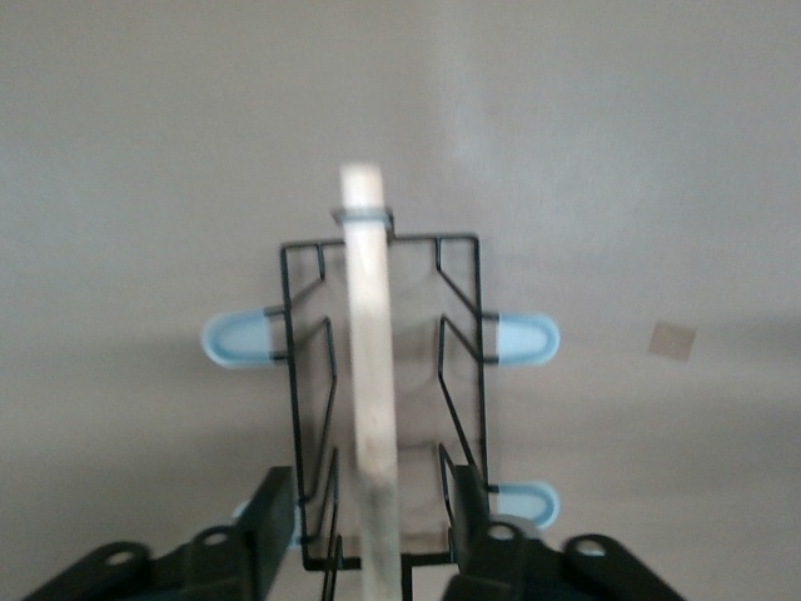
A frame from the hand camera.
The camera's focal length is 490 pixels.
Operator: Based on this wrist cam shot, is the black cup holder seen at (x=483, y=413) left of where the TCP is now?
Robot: no
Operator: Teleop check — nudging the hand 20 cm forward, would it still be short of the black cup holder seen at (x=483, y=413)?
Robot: no
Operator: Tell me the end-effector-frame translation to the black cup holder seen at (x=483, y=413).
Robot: right 6.5 cm / down 2.8 cm / forward 17.2 cm
